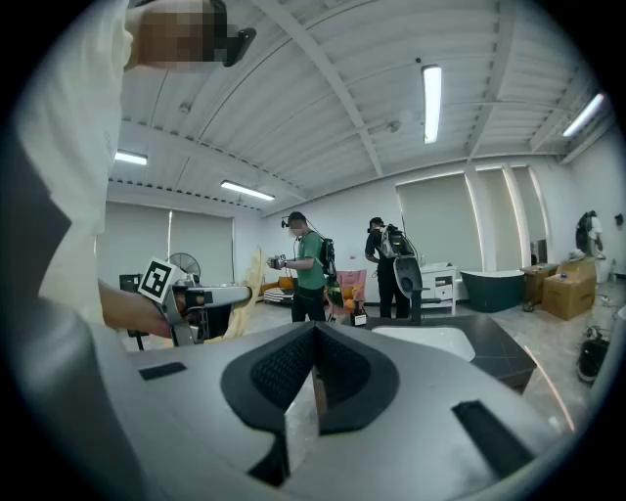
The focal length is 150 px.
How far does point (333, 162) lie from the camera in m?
2.576

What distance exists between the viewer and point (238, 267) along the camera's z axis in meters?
4.096

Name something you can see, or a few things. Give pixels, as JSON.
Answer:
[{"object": "dark bathtub", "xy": [497, 289]}]

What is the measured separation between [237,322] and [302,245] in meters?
1.317

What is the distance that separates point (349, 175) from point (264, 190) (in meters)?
2.081

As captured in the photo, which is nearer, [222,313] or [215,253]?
[222,313]

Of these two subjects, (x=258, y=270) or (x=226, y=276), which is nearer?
(x=258, y=270)

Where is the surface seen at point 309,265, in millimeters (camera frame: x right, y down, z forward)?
(-39, 179, 1416)

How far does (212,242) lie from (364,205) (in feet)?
13.247

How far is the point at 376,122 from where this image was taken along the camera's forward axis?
1484 mm

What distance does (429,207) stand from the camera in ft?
8.202

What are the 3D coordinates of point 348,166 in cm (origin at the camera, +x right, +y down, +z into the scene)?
(71.2, -163.2, 271.5)

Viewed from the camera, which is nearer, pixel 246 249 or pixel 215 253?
pixel 215 253

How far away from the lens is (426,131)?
1284 mm

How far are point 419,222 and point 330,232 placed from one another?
79.63 inches

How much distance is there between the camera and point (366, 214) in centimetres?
314.8

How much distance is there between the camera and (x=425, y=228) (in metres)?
2.560

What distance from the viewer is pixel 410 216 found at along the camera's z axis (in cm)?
272.3
